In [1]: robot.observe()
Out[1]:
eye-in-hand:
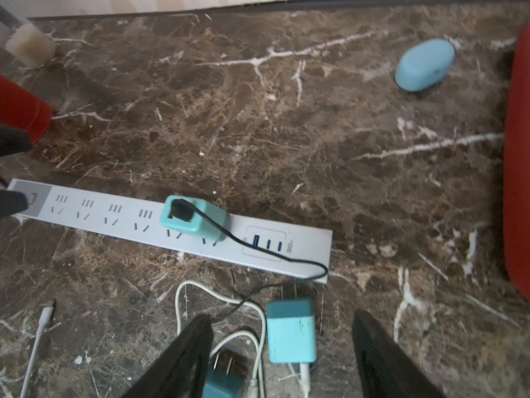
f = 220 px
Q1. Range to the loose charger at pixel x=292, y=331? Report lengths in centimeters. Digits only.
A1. 18.8

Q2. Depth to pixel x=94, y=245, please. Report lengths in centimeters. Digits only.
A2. 29.9

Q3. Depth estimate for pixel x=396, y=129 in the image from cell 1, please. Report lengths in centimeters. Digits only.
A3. 24.1

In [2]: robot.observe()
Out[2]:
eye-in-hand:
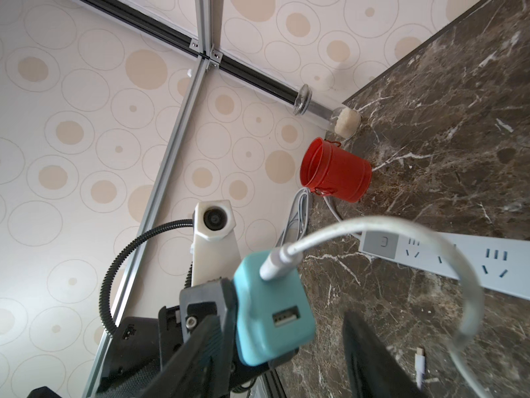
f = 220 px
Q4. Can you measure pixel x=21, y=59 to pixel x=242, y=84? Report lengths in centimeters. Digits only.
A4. 54.0

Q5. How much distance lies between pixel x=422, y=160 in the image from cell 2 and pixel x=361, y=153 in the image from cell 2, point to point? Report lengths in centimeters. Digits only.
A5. 16.3

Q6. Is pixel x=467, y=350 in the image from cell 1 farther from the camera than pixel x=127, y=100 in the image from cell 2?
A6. no

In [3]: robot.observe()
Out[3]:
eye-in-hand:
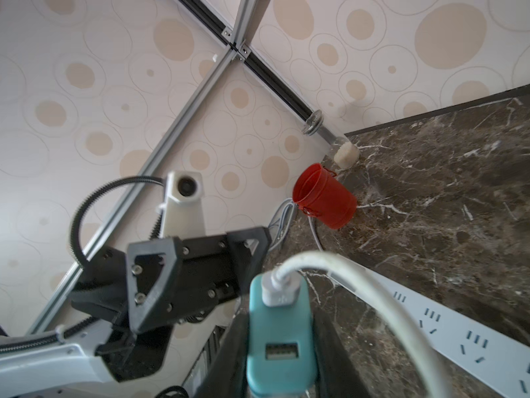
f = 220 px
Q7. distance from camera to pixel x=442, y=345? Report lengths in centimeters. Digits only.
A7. 21.4

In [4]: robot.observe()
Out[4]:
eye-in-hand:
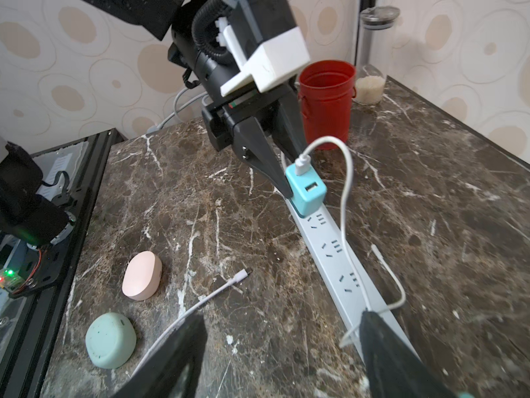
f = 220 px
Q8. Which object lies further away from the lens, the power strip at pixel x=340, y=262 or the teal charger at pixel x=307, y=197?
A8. power strip

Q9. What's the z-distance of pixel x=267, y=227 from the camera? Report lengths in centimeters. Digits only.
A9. 34.2

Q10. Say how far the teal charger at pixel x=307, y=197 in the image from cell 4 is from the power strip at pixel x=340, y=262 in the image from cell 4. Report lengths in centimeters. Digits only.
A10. 10.4

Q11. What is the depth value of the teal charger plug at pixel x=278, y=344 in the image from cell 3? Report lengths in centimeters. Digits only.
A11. 8.0

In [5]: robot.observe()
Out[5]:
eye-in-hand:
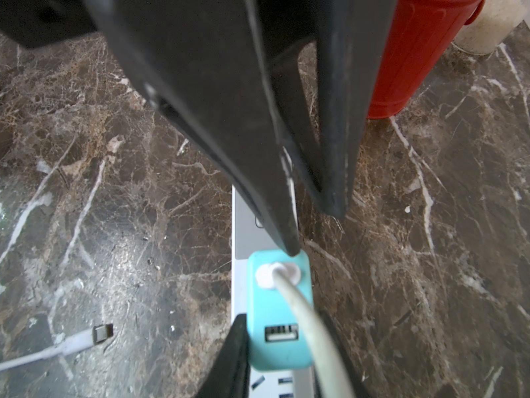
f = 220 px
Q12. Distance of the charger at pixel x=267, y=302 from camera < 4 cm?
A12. no

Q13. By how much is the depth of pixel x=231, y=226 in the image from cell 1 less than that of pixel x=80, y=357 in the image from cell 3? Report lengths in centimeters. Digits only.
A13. 5.3

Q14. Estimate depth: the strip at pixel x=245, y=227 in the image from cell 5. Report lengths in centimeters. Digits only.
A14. 14.5

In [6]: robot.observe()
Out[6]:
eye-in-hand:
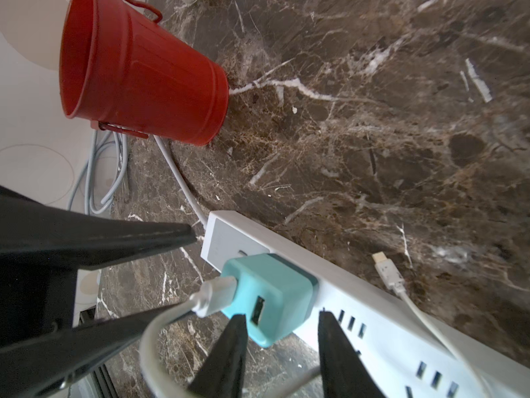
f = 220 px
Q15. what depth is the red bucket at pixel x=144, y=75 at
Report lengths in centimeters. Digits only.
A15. 18.3

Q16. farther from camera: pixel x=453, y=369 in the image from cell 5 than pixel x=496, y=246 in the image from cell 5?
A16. no

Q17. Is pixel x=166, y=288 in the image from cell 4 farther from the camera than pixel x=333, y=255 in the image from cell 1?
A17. yes

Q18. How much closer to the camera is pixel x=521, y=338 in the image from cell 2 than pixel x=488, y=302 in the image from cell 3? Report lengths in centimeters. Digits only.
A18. 4.7

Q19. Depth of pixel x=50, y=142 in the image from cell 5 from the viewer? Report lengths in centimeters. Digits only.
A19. 20.6

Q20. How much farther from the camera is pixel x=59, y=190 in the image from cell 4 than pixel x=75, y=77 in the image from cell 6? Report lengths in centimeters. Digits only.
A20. 25.2

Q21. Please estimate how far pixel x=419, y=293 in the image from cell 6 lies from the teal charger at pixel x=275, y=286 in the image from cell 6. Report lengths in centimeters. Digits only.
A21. 9.1

